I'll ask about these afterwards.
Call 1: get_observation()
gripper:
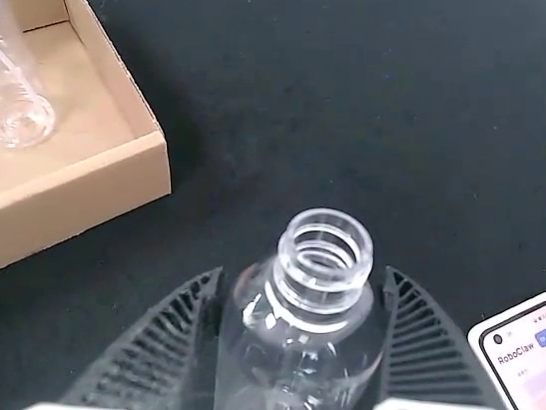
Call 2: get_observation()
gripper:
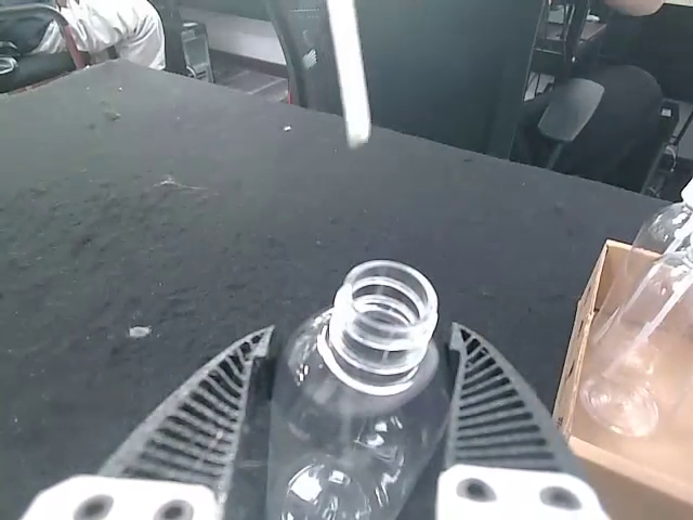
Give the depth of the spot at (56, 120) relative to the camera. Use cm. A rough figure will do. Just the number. 54
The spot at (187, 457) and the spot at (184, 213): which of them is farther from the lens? spot at (184, 213)
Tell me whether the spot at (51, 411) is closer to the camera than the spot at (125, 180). yes
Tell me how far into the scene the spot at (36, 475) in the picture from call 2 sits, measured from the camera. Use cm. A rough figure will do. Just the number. 23
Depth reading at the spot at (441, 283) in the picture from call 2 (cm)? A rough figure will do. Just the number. 33
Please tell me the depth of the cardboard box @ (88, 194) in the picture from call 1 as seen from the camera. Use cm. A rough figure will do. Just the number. 21
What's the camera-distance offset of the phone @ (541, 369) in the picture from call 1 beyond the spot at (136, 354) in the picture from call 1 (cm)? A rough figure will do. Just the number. 13
